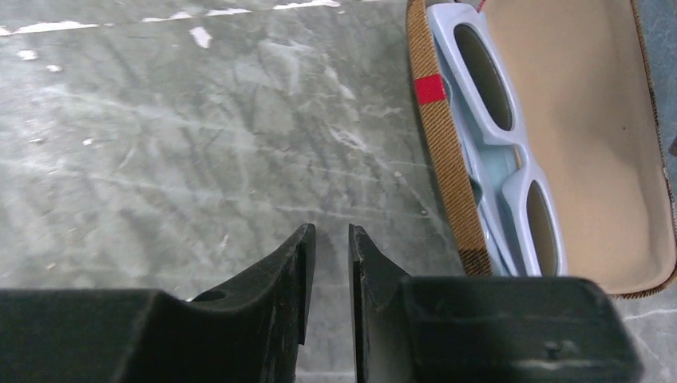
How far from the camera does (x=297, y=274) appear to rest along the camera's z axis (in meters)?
0.100

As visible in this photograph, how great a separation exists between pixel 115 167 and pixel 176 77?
43 mm

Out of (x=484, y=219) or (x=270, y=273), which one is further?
(x=484, y=219)

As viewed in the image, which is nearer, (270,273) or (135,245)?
(270,273)

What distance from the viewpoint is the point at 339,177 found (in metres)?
0.161

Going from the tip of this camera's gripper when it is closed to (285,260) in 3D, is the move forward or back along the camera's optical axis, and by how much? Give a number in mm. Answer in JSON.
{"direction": "back", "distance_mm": 51}

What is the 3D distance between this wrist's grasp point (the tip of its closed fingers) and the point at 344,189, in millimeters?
23

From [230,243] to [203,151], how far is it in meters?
0.041

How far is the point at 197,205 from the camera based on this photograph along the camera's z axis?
5.66 inches

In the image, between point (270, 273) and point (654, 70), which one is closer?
point (270, 273)

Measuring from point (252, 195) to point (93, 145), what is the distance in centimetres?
6.3

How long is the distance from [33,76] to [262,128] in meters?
0.084

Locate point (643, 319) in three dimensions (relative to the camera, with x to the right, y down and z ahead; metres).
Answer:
(0.195, 0.085, 0.224)

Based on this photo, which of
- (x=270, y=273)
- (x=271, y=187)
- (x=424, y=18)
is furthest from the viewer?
(x=271, y=187)

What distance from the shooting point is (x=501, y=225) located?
0.150 m

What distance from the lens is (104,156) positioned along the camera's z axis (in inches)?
5.25

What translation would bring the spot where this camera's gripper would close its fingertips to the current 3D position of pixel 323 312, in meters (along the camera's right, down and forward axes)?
(-0.004, 0.038, 0.011)

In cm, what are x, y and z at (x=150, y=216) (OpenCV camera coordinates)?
(-7.8, 1.1, 13.9)

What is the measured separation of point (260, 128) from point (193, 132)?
27 millimetres

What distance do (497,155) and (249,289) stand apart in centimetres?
12.1

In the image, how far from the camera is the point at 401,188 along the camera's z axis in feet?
0.560

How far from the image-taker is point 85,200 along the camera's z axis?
0.433ft

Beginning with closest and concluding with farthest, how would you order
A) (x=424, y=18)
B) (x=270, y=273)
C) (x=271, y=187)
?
1. (x=270, y=273)
2. (x=424, y=18)
3. (x=271, y=187)

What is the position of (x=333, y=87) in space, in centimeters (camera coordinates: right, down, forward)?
(-0.5, -4.7, 15.9)

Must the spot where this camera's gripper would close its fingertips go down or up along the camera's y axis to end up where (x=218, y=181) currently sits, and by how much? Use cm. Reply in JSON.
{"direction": "up", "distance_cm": 2.2}

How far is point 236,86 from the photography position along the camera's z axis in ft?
0.482

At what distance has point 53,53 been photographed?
0.419 feet
